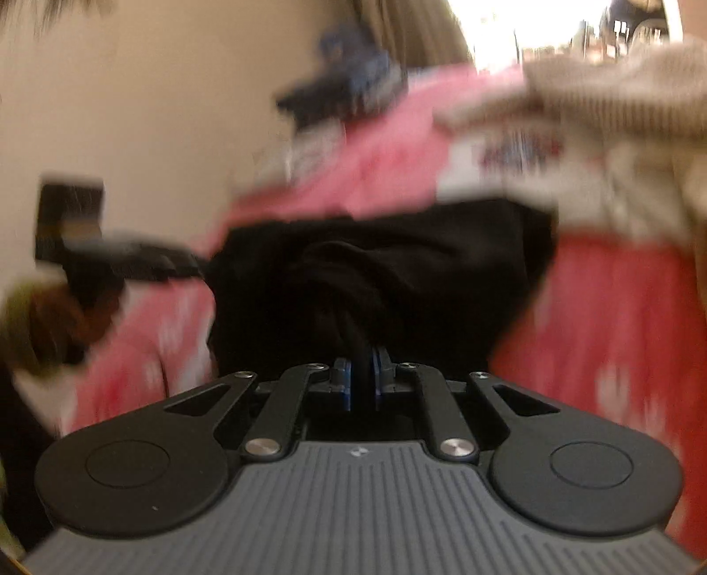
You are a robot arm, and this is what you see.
How far off is the surface at 625,341 from whoever took this picture? (Unit: centimetres) The distance between the lens and the surface at 625,341 is 16.5 centimetres.
Kindly provide the distance between the surface at 245,403 and the surface at 625,341. (Unit: centimetres) The straight-line distance between the surface at 245,403 and the surface at 625,341 is 22.5 centimetres.
In this picture, how far from the camera is the surface at 359,69? (Unit: centimetres) The surface at 359,69 lies at roughly 61.5 centimetres from the camera.
Say the depth of the surface at 295,535. (Unit: centimetres) From where the picture was taken, the surface at 295,535 is about 3.7 centimetres away.
Checking: how far is the surface at 123,406 from the surface at 515,507? (Unit: centimetres) The distance from the surface at 123,406 to the surface at 515,507 is 48.2 centimetres.
Please report the distance between the lens and the surface at 515,507. (Unit: centimetres) Measured from the camera, the surface at 515,507 is 4.0 centimetres away.
